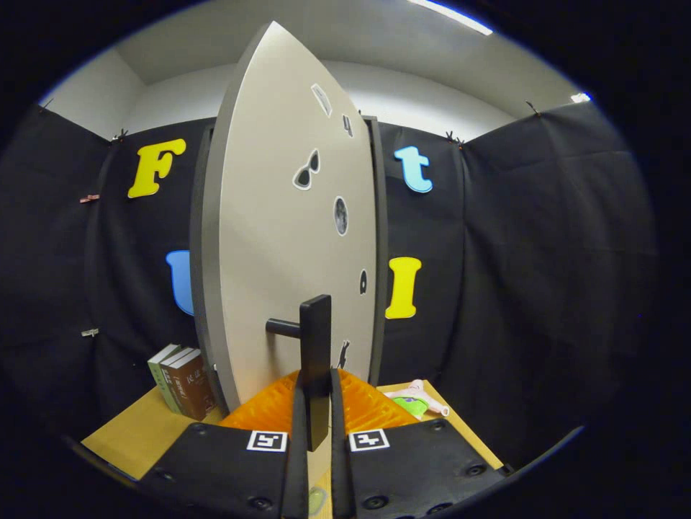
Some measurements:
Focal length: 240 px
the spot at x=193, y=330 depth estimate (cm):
66
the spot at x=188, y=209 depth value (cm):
64
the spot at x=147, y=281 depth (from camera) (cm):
62
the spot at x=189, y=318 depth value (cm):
66
